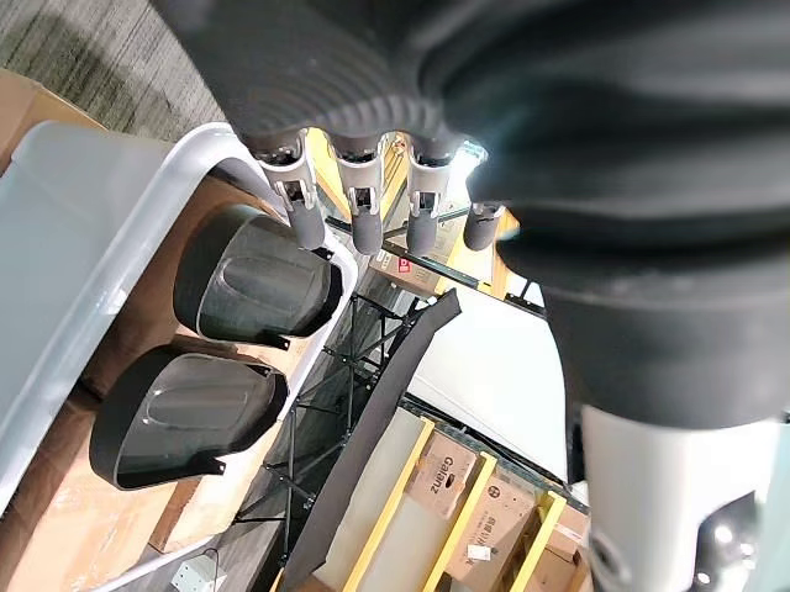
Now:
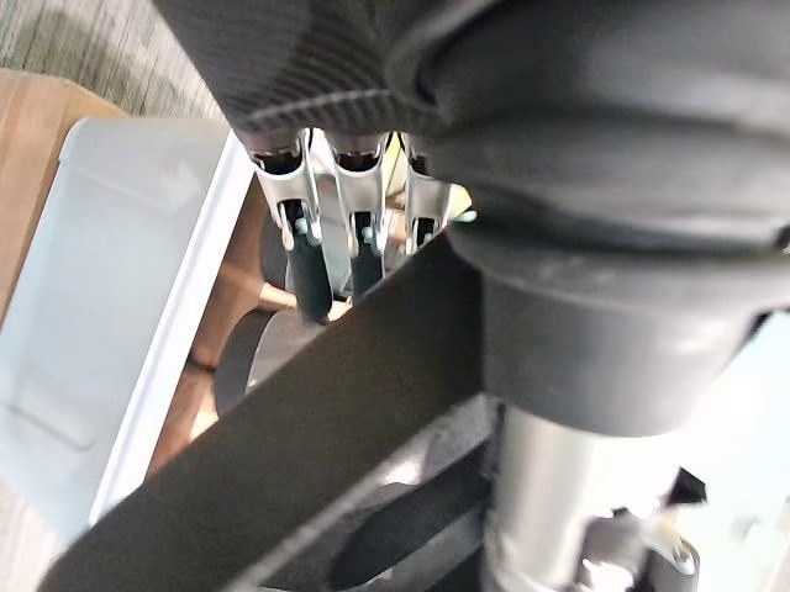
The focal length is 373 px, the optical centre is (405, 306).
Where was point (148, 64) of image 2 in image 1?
[145, 78]
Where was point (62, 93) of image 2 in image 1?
[27, 93]
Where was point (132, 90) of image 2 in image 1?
[123, 100]
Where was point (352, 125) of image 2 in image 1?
on the gripper
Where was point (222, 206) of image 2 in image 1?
[138, 231]
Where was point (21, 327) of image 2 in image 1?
out of view
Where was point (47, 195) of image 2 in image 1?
out of view
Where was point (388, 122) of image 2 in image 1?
on the gripper
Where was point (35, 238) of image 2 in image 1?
out of view
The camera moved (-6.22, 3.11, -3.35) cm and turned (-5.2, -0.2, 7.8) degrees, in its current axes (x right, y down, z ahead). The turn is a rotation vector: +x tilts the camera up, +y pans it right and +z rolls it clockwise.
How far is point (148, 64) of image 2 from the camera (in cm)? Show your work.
In image 1: (145, 78)
Lens distortion: small
Without the rotation = (145, 78) rotated by (5.2, 0.2, -7.8) degrees = (99, 70)
Shift in x = 99 − 148 = -49 px
Pixels from centre = 99 − 405 = -306 px
Depth = (focal length × move right − pixels from centre × move ahead) ÷ shift = (373 × (-6.22) − (-306) × (-3.35)) ÷ (-49) = (-2320.06 − 1025.1) ÷ (-49) = -3345.16 ÷ (-49) = 68.3 cm
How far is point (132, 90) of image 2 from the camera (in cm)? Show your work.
In image 1: (123, 100)
Lens distortion: small
Without the rotation = (123, 100) rotated by (5.2, 0.2, -7.8) degrees = (82, 97)
Shift in x = 82 − 132 = -50 px
Pixels from centre = 82 − 405 = -323 px
Depth = (focal length × move right − pixels from centre × move ahead) ÷ shift = (373 × (-6.22) − (-323) × (-3.35)) ÷ (-50) = (-2320.06 − 1082.05) ÷ (-50) = -3402.11 ÷ (-50) = 68.0 cm
